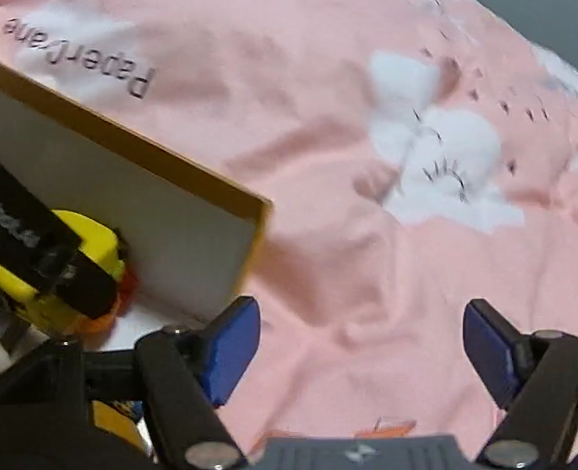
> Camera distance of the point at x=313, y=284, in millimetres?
Approx. 266 mm
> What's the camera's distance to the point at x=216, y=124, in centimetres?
Approx. 33 cm
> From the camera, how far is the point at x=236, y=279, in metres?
Approx. 0.21 m
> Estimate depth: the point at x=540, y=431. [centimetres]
Approx. 6 cm
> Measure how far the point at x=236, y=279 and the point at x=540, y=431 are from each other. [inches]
Approx. 6 in
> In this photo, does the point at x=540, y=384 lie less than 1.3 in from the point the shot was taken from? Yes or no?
No
